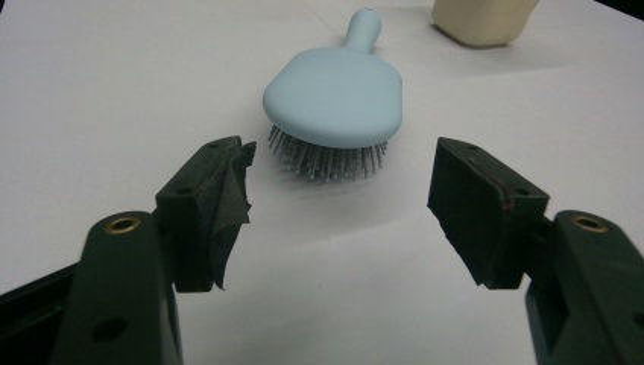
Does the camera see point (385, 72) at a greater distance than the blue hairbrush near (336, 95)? yes
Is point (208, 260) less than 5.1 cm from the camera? no
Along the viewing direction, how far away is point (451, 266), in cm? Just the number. 15.6
